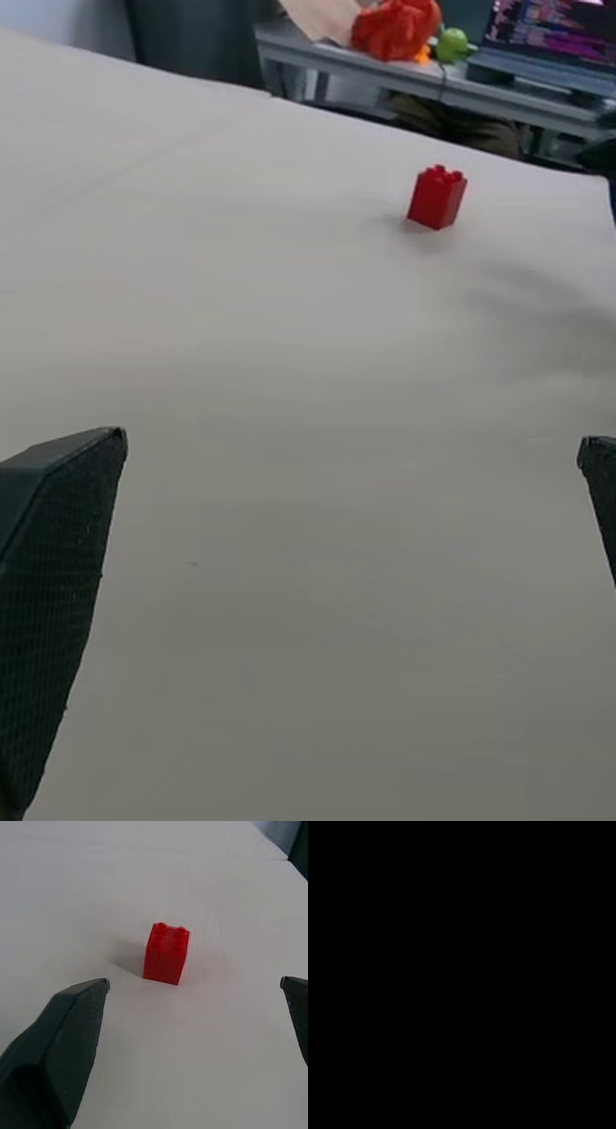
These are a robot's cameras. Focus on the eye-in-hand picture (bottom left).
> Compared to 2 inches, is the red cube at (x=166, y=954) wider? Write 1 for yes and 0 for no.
0
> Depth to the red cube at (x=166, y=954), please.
19.5 centimeters
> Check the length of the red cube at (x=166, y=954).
4.7 centimeters
